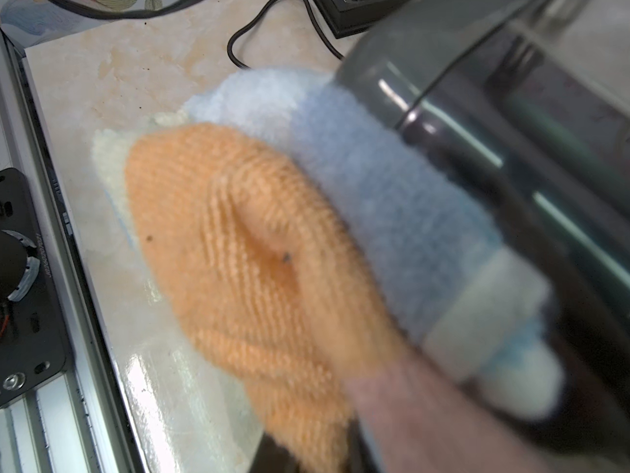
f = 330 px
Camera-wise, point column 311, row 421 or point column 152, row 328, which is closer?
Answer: Point column 311, row 421 sits closer.
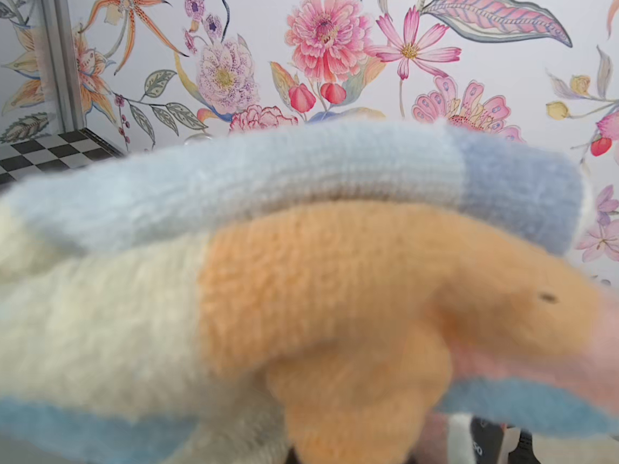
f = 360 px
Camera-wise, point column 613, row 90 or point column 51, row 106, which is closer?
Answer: Point column 613, row 90 sits closer.
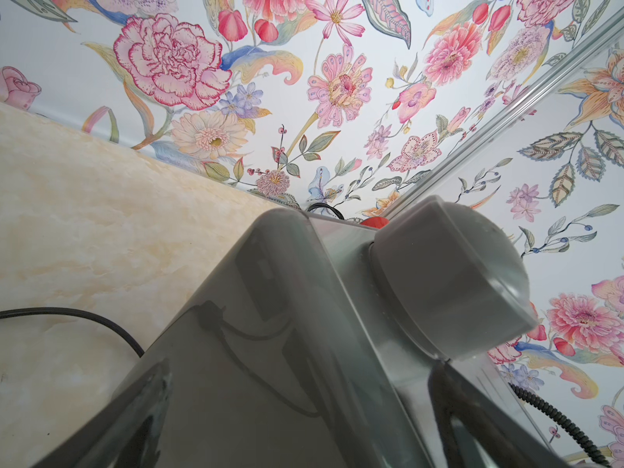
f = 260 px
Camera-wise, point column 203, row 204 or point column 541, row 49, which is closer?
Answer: Point column 203, row 204 sits closer.
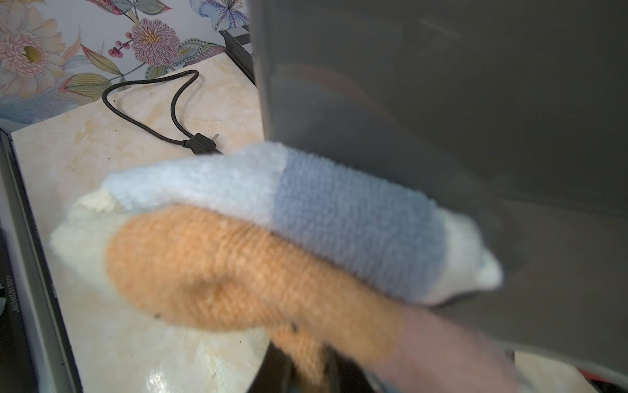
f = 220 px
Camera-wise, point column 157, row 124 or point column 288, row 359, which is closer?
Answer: Point column 288, row 359 sits closer.
